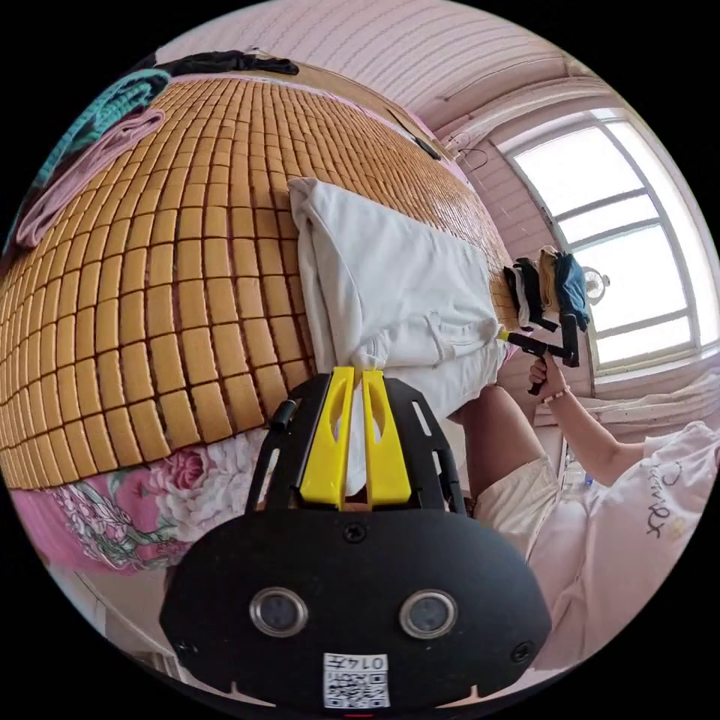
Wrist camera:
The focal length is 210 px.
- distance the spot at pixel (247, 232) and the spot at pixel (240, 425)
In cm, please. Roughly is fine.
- 17cm or so.
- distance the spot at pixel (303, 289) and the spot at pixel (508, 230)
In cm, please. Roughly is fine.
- 201cm or so.
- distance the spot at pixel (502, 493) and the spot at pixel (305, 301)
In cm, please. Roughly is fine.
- 48cm or so.
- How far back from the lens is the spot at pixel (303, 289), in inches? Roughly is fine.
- The spot at pixel (303, 289) sits about 7in away.
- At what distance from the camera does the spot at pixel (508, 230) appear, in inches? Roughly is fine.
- Close to 51in.
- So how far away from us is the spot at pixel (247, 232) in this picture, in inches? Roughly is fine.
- Depth: 6in.
